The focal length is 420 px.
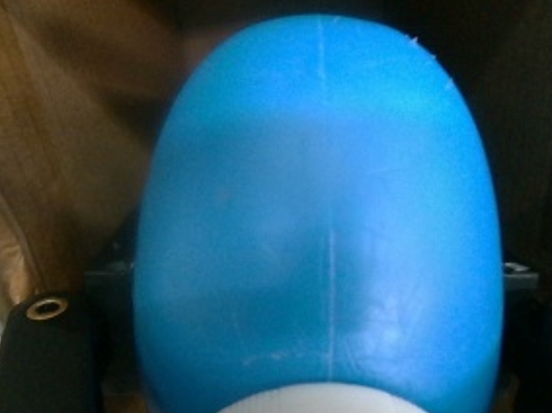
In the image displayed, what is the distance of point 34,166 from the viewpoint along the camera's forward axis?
0.060 meters

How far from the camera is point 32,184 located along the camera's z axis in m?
0.059

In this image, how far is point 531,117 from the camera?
0.305ft

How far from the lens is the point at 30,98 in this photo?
6.0 centimetres

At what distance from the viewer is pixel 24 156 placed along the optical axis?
58 mm

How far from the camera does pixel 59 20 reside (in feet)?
0.264

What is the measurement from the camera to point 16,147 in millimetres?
56

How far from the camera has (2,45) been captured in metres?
0.055

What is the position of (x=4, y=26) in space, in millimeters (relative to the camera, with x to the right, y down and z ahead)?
(-37, -25, 56)

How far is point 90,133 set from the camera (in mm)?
89

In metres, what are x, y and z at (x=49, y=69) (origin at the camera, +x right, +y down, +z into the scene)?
(-0.037, -0.022, 0.066)
